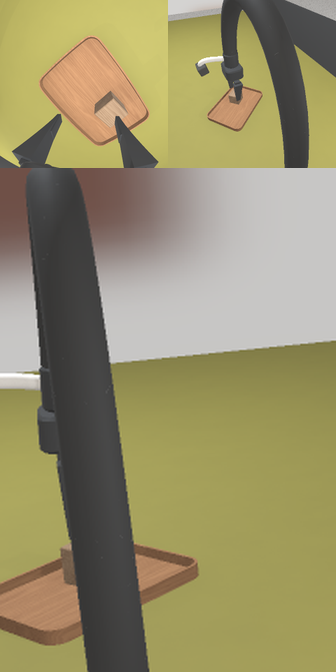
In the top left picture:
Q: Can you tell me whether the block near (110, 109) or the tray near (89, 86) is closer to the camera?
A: block
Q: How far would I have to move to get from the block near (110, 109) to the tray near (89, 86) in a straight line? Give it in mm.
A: 56
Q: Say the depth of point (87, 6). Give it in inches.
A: 6.0
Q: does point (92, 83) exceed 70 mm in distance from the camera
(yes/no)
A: Yes.
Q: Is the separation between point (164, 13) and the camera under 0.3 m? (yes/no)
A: Yes.
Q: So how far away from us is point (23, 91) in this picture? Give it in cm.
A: 21.1
